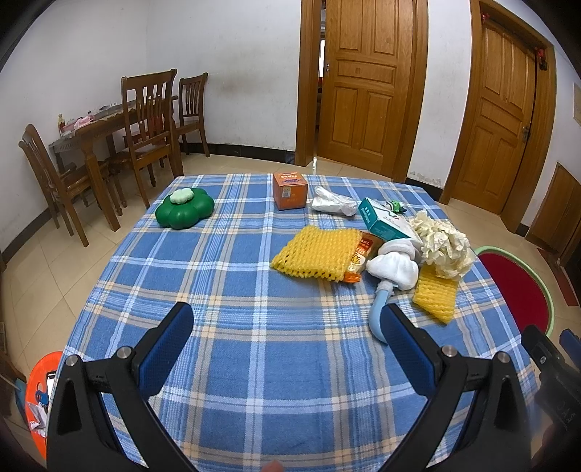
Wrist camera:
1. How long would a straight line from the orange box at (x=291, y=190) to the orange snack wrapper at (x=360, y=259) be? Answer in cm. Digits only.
15.0
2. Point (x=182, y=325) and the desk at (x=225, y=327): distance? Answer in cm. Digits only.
11.1
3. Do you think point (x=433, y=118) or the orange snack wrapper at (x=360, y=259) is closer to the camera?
orange snack wrapper at (x=360, y=259)
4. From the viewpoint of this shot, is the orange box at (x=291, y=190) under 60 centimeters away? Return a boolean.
true
